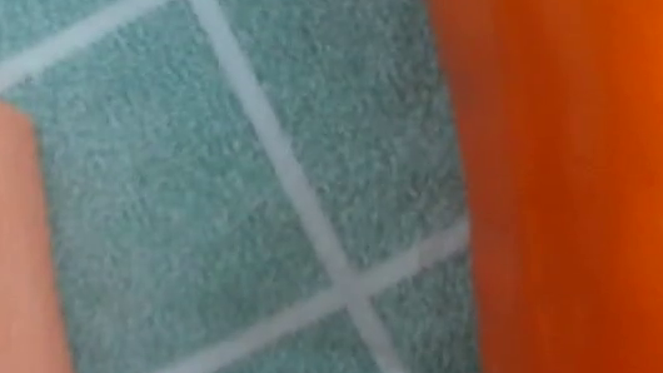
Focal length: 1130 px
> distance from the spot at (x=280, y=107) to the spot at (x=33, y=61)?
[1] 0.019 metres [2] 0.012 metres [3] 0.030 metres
3
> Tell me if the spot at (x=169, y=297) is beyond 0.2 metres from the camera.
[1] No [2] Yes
1
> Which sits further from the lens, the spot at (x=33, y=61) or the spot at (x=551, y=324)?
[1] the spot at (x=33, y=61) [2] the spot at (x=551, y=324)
1
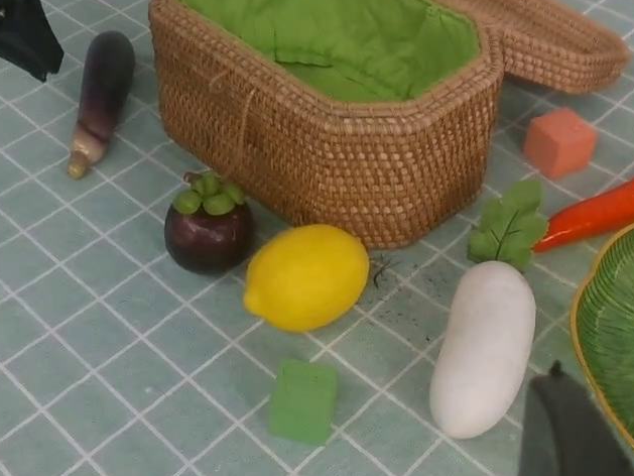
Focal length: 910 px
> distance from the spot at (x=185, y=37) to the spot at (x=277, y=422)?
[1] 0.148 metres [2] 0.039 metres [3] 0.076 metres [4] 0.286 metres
4
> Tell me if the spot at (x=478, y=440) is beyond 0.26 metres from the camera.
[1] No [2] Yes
2
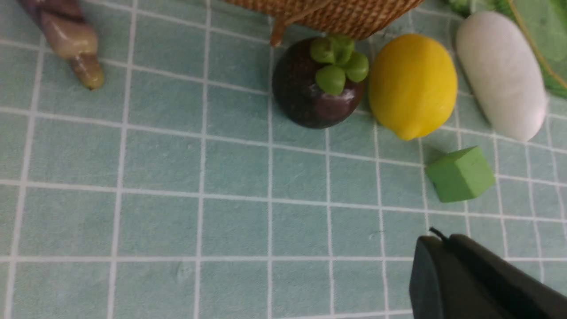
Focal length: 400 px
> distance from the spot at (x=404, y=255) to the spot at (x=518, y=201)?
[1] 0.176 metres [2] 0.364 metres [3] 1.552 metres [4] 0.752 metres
1
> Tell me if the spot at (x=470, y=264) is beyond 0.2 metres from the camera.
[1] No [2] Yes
1
